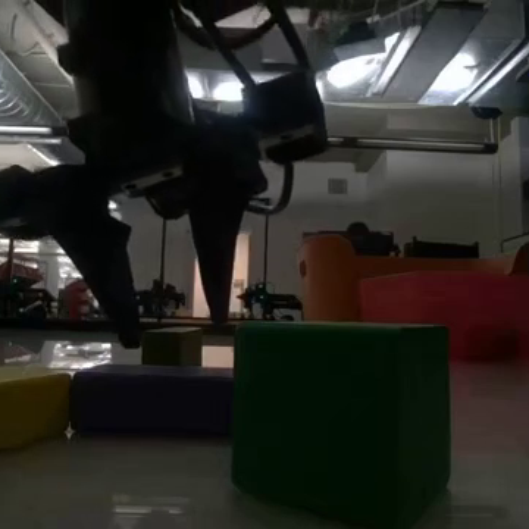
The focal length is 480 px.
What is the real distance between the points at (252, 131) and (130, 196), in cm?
11.4
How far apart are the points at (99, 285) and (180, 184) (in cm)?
9.8
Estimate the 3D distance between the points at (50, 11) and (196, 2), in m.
0.101
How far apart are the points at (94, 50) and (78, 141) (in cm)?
4.5
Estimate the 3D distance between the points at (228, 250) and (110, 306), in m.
0.061
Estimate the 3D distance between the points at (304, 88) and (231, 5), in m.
0.086
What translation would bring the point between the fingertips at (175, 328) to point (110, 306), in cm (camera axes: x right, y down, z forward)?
-3.0, -1.1, -0.3
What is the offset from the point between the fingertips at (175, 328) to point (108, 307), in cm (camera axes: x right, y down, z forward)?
-3.1, -1.0, -0.3
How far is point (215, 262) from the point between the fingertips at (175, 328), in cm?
3.9
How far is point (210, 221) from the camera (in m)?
0.209
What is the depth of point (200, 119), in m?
0.265
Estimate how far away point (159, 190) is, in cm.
29.8
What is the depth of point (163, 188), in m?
0.297
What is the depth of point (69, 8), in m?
0.243
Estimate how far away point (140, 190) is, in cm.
30.5
